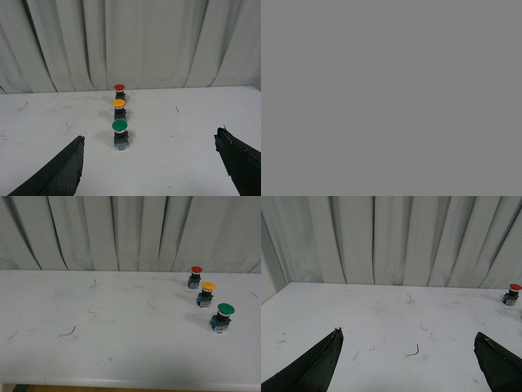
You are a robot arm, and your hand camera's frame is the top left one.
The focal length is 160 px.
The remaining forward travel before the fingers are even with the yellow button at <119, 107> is 13.2 inches.
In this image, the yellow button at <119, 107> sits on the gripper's left.
